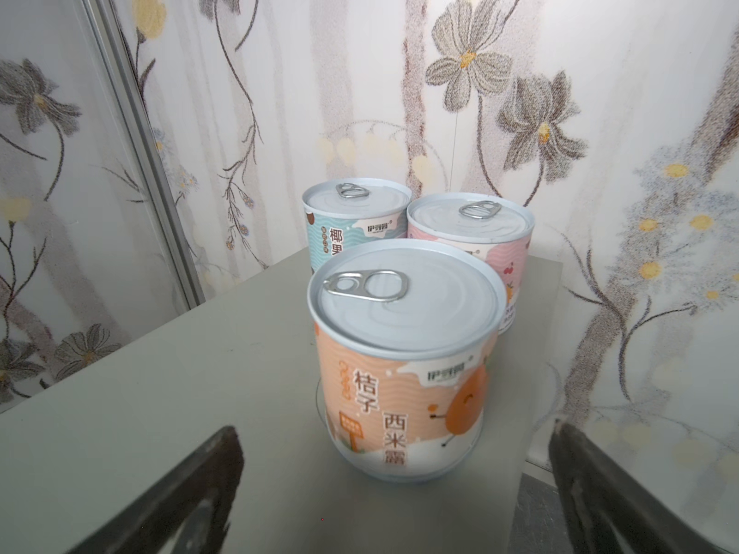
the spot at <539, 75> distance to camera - 12 inches
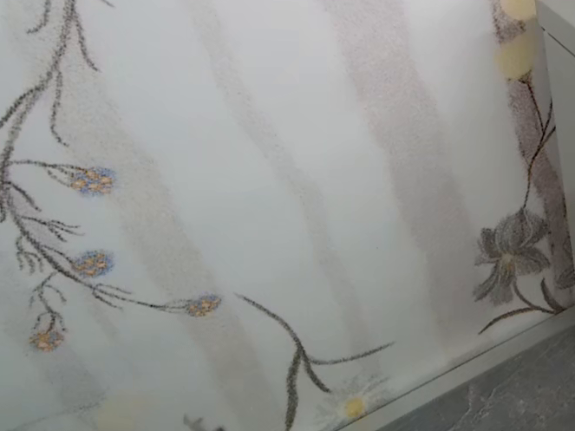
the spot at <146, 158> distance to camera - 18 inches
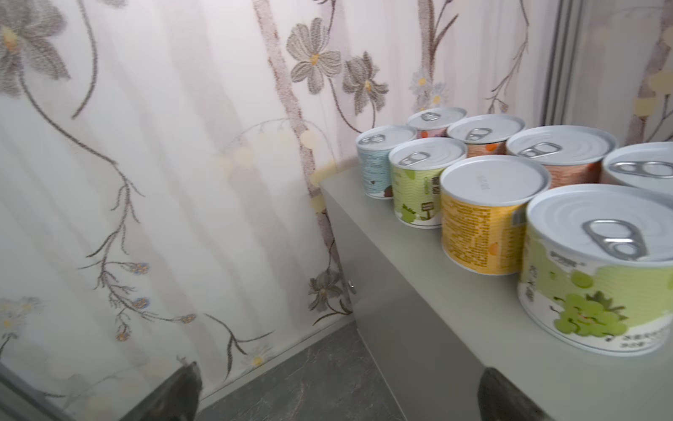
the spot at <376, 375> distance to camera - 21 inches
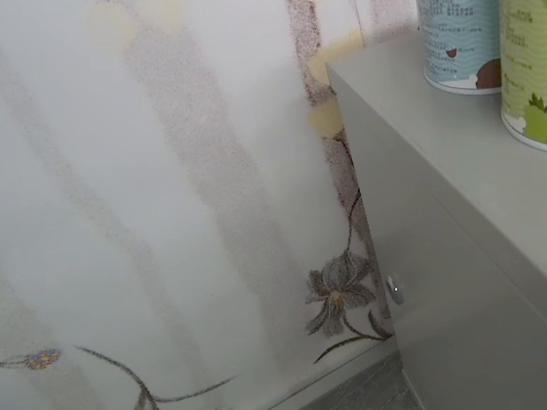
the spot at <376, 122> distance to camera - 10 inches
